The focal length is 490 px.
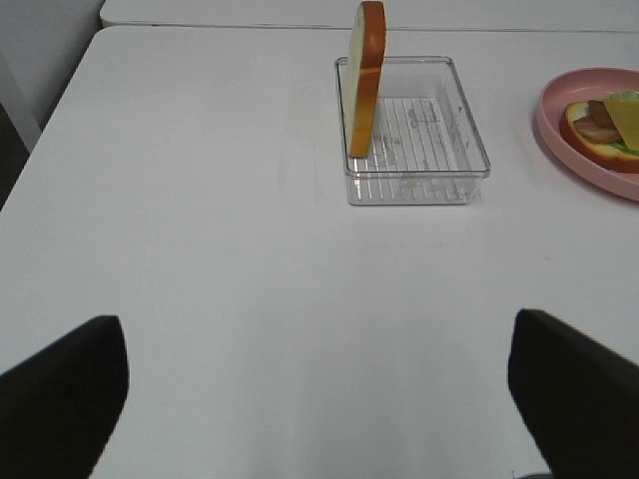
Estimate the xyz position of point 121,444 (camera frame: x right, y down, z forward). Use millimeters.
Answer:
(-132, 152, 334)

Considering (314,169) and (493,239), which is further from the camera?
(314,169)

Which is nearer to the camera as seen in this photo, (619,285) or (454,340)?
(454,340)

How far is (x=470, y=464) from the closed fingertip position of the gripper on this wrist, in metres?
0.267

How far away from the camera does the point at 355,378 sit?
366 millimetres

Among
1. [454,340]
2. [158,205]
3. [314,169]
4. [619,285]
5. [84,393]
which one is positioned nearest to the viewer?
[84,393]

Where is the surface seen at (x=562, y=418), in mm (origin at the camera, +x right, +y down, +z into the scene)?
(49, 40, 100)

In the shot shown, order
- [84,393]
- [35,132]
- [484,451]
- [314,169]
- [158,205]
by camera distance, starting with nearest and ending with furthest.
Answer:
[84,393]
[484,451]
[158,205]
[314,169]
[35,132]

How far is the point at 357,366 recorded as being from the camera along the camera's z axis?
37.2cm

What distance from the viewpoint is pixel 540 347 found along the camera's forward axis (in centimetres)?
10.6

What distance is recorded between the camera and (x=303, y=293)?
1.355ft

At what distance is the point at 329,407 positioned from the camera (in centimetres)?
35.2

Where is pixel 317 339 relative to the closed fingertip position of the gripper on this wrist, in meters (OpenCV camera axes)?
(0.000, 0.064, 0.265)

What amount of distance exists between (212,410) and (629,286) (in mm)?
356

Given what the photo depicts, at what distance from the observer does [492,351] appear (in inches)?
15.05

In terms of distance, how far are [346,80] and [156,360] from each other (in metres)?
0.336

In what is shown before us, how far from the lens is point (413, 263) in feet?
1.428

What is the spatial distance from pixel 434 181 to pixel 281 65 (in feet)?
0.940

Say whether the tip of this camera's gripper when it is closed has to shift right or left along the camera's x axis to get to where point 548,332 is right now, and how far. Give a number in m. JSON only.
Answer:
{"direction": "right", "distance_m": 0.049}

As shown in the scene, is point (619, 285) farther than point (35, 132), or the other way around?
point (35, 132)

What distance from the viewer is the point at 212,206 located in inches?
18.75

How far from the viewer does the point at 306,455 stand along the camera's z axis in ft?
1.085

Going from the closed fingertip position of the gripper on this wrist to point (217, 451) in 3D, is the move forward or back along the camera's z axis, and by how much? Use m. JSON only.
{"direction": "forward", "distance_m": 0.211}

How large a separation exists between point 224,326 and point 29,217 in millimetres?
225

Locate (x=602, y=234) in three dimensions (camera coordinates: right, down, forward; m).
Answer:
(0.264, 0.015, 0.461)

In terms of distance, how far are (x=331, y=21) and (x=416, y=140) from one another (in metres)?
0.271

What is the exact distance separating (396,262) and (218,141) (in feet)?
0.787
